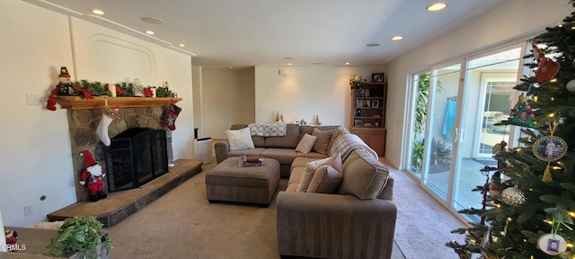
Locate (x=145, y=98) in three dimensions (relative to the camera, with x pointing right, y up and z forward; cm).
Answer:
(-213, 47, 355)

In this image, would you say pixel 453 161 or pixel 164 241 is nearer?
pixel 164 241

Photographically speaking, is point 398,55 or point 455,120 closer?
point 455,120

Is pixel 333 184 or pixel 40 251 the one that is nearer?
pixel 40 251

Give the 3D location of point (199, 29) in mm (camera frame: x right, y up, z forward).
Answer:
(-1170, 1338, 3145)

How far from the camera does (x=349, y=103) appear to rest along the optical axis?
20.6 ft

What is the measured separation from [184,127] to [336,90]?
12.6 ft

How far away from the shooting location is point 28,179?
7.70 feet

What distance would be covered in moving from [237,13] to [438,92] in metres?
3.09

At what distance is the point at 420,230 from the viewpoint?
2.59 metres

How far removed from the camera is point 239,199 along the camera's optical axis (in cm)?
315

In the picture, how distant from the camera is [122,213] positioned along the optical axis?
2.74 meters

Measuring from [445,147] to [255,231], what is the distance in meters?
2.89

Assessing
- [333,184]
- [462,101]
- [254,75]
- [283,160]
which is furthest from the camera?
[254,75]

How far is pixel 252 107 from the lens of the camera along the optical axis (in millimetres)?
7828

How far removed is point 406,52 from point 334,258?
4007 mm

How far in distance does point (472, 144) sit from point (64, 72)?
15.6 feet

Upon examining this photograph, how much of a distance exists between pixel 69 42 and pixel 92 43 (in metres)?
0.28

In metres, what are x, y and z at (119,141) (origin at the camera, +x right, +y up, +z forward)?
(-2.27, -0.16, 3.17)

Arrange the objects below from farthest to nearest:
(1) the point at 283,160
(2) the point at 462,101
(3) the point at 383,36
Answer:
(1) the point at 283,160, (3) the point at 383,36, (2) the point at 462,101

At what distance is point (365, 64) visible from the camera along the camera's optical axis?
6.04m

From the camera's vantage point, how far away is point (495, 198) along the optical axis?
4.44 feet

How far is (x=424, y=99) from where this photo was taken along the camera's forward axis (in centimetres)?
426
